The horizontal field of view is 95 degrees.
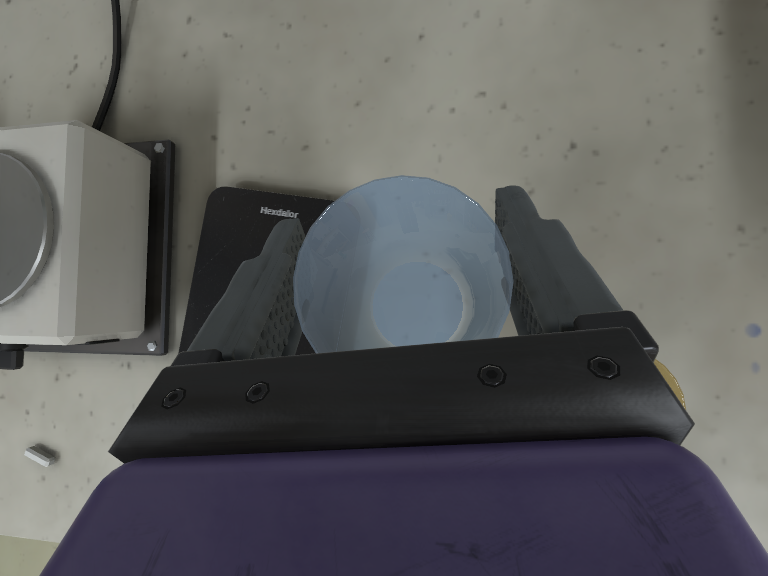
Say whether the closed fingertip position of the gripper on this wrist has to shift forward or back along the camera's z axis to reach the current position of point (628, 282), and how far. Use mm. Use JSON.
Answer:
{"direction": "forward", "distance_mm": 168}

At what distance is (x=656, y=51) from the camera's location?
0.325 m

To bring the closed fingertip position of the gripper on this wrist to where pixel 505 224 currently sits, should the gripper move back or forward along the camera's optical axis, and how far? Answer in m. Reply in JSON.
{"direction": "back", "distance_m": 0.029}

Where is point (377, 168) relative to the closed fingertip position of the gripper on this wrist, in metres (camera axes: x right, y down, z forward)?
(-0.013, -0.099, 0.211)

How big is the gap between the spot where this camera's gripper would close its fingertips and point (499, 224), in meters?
0.042

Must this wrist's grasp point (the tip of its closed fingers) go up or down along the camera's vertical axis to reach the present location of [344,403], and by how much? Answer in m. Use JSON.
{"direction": "down", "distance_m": 0.044}

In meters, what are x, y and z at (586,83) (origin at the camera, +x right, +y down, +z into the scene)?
(0.192, -0.194, 0.334)

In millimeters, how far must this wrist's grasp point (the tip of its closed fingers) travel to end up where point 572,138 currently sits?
277

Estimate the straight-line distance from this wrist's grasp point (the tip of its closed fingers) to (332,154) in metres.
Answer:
0.256

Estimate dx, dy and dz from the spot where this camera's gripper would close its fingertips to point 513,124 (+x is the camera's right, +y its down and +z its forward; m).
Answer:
(0.120, -0.135, 0.191)

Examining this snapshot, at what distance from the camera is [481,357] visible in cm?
6.4

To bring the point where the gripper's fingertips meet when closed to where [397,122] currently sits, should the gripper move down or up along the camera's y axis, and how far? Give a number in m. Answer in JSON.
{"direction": "up", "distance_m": 0.146}

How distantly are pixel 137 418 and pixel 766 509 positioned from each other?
0.459 meters

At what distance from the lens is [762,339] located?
300 mm

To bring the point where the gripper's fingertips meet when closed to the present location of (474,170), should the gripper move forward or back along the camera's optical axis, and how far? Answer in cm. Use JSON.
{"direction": "forward", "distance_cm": 19.5}

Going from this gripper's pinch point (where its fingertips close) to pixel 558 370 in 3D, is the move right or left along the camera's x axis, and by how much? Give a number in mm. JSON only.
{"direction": "right", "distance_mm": 23}

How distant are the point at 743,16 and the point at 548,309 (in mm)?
441

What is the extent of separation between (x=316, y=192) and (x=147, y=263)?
0.667 feet

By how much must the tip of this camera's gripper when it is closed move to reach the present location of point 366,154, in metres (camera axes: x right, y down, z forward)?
(-0.024, -0.115, 0.214)

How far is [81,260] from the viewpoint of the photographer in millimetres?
310
